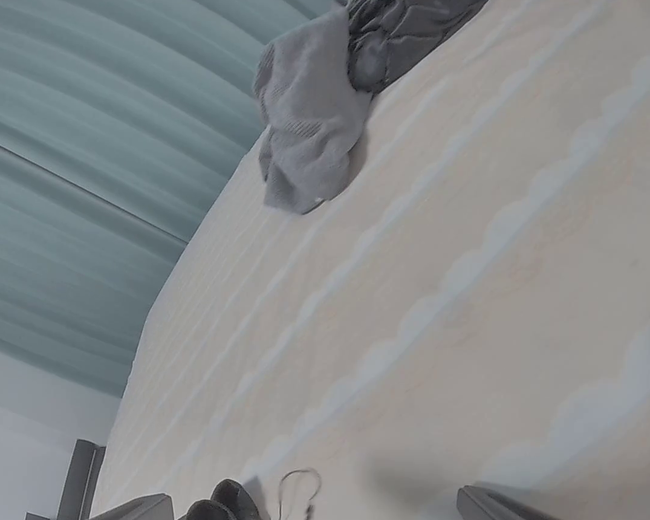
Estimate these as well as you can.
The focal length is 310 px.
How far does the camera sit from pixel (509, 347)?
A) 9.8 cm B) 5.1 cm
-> A
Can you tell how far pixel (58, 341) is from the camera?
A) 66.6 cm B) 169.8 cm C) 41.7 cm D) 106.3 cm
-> B
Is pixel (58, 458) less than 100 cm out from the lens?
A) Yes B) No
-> B
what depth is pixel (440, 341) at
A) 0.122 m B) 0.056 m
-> A
